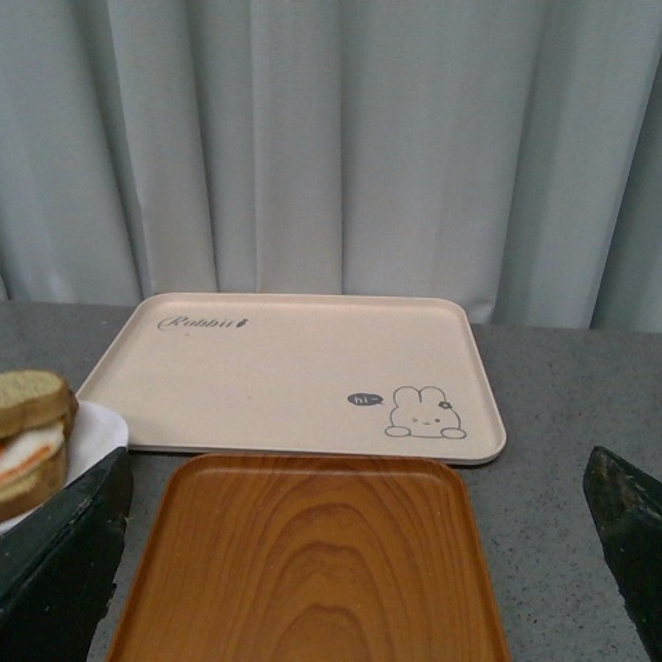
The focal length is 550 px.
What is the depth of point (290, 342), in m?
0.591
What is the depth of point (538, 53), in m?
0.506
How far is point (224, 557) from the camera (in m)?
0.363
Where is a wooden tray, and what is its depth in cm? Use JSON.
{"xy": [302, 566], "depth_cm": 35.7}
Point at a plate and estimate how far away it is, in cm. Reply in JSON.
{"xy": [106, 426], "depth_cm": 42.3}
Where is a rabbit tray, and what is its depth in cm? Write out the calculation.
Location: (287, 374)
Endpoints: (95, 366), (488, 383)
Size in pixels = √((488 - 95)² + (383 - 366)²) = 393 px
Physical size ≈ 38.2 cm
Distance from the camera = focal length · physical size / size in pixels = 550 · 38.2 / 393 = 53.5 cm
